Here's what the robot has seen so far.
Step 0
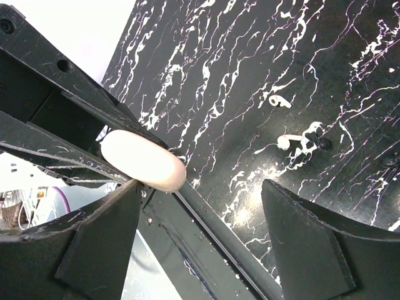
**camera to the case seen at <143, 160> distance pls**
Approximately 13.9 cm

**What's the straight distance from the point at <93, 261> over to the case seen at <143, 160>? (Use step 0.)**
Approximately 6.4 cm

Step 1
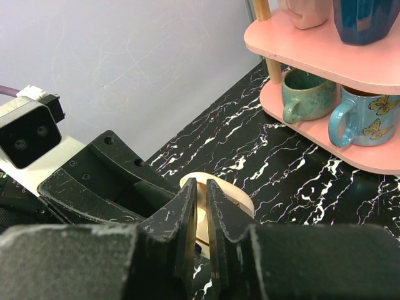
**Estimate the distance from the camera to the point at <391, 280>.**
Approximately 2.9 cm

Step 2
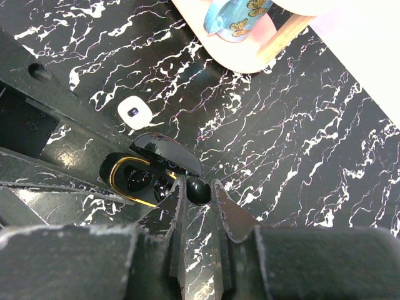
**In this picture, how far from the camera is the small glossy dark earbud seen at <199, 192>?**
Approximately 14.1 cm

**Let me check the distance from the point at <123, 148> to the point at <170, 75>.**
Approximately 34.0 cm

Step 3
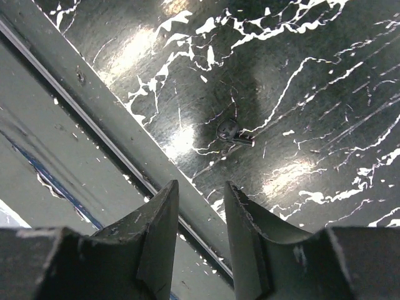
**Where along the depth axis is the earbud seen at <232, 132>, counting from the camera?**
Approximately 18.9 cm

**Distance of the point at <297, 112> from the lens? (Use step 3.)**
Approximately 18.5 cm

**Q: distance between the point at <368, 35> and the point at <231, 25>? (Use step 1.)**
Approximately 46.5 cm

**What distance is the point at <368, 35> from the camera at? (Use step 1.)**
Approximately 33.0 cm

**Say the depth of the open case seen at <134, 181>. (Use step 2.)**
Approximately 14.1 cm

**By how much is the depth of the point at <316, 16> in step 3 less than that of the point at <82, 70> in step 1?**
38.3 cm

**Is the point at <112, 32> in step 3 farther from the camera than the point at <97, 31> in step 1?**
No

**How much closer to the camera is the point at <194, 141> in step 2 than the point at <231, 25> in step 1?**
27.4 cm

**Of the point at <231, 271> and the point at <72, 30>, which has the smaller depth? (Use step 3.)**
The point at <72, 30>

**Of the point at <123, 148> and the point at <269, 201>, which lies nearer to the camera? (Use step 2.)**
The point at <123, 148>

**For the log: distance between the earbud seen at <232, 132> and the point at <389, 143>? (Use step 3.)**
Approximately 12.0 cm

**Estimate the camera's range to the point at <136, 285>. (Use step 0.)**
Approximately 49.8 cm

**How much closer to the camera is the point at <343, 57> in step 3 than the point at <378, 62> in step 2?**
40.0 cm

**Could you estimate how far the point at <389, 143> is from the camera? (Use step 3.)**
Approximately 18.6 cm

